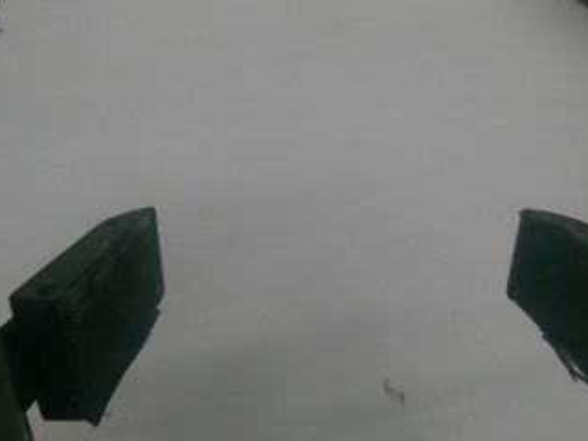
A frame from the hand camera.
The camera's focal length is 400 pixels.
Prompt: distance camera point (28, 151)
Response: 17.6 cm.

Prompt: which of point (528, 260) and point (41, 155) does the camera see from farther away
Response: Point (41, 155).

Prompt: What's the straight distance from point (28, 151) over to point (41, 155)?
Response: 0.6 cm.

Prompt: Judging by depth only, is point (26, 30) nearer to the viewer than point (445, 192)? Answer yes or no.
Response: No.

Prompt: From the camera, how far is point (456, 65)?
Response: 24.8 cm.

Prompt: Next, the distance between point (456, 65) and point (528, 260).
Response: 19.6 cm.

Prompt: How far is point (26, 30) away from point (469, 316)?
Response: 28.6 cm.

